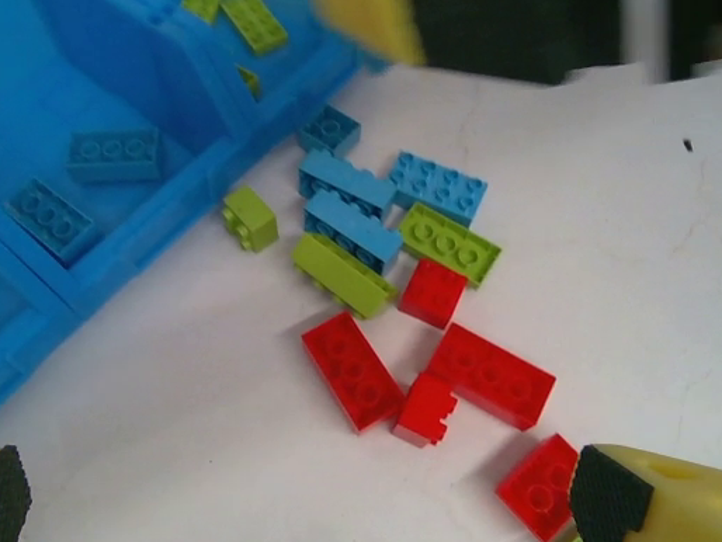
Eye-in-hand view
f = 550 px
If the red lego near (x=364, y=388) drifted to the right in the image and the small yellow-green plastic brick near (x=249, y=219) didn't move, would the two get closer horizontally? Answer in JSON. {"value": "no"}
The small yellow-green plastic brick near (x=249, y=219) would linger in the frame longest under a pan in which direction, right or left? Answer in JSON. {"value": "left"}
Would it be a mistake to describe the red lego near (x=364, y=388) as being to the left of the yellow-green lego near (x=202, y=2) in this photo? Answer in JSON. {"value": "yes"}
